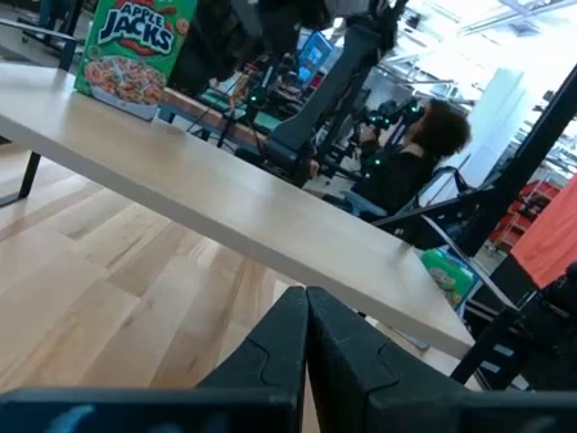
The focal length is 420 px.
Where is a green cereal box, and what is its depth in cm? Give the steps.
Location: (138, 31)
Endpoints: (90, 29), (175, 61)
Span in pixels = √((175 - 90)² + (61 - 29)²) = 91 px
Physical span ≈ 7.9 cm
Depth = focal length × physical span / span in pixels = 420 × 7.9 / 91 = 36.5 cm
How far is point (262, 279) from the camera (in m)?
0.558
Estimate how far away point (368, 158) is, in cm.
205.2
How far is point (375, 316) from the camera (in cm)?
25.4
